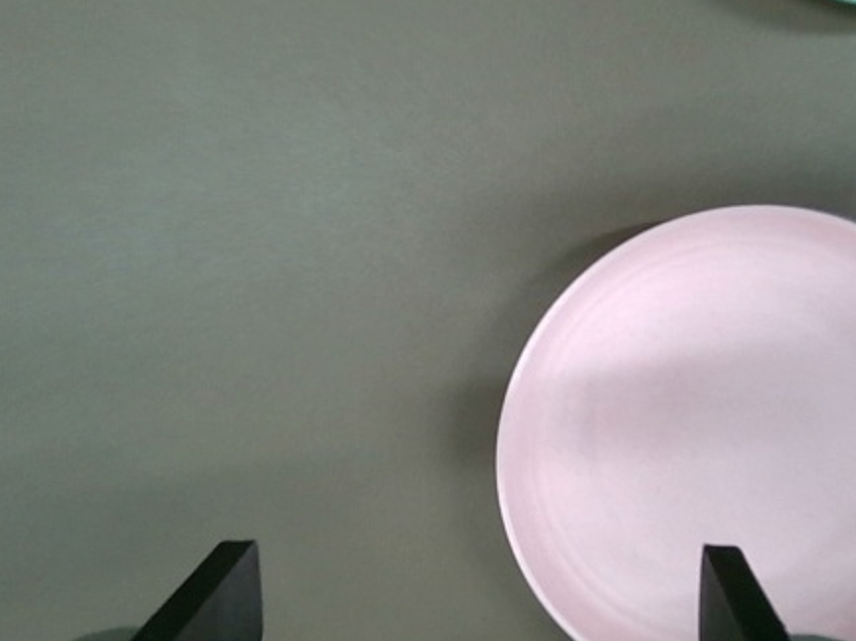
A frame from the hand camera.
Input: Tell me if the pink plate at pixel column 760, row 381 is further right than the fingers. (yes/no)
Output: yes
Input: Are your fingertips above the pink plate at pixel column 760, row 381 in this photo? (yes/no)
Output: no
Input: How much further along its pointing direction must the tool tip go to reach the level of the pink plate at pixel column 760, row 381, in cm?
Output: 15.6
